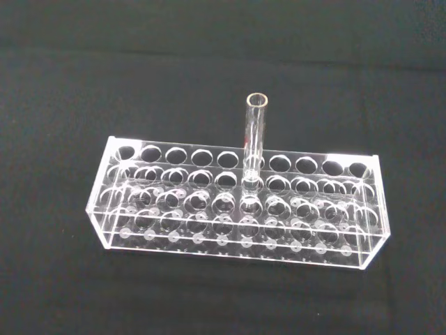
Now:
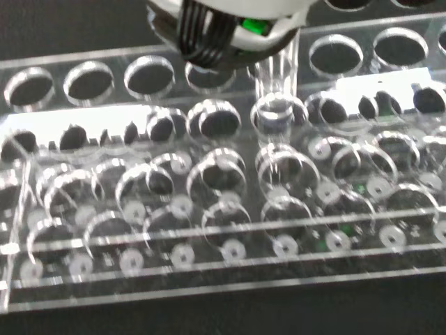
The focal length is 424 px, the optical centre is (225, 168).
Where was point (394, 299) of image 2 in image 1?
[291, 274]
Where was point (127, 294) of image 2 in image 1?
[169, 252]
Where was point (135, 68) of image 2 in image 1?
[196, 153]
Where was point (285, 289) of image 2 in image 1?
[243, 262]
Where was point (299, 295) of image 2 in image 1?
[249, 265]
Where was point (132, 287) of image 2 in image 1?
[169, 248]
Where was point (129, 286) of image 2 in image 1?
[167, 247]
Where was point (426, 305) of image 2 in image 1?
[305, 279]
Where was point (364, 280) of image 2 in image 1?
[280, 263]
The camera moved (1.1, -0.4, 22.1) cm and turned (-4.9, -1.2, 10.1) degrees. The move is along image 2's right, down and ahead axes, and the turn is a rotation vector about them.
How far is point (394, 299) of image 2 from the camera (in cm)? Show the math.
Same point in image 1: (291, 274)
Lens distortion: small
Corrected for the turn = (291, 274) rotated by (4.9, 1.2, -10.1) degrees = (313, 223)
Shift in x = 313 - 394 = -81 px
Pixels from centre = 313 - 225 = 88 px
Depth = (focal length * move right - pixels from centre * move ahead) / shift = (424 * 1.1 - 88 * 22.1) / (-81) = (466.4 - 1944.8) / (-81) = -1478.4 / (-81) = 18.3 cm
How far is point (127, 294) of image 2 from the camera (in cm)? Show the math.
Same point in image 1: (169, 252)
Lens distortion: small
Corrected for the turn = (169, 252) rotated by (4.9, 1.2, -10.1) degrees = (191, 222)
Shift in y = 222 - 294 = -72 px
Pixels from centre = 222 - 168 = 54 px
Depth = (focal length * move down - pixels from centre * move ahead) / shift = (424 * (-0.4) - 54 * 22.1) / (-72) = (-169.6 - 1193.4) / (-72) = -1363 / (-72) = 18.9 cm
